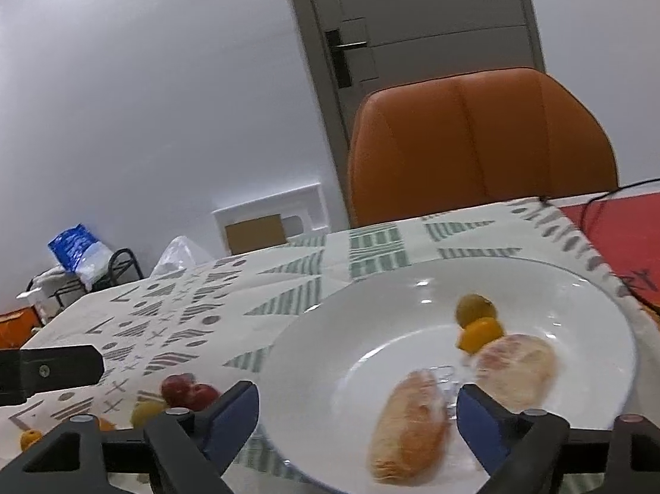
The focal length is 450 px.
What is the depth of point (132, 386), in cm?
32.1
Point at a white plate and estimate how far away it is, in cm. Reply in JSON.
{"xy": [330, 373], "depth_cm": 27.4}
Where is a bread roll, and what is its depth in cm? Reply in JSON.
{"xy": [413, 421], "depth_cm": 20.5}
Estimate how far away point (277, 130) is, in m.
1.644
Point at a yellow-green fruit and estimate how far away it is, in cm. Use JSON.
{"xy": [473, 306], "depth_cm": 27.6}
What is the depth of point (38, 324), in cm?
195.4
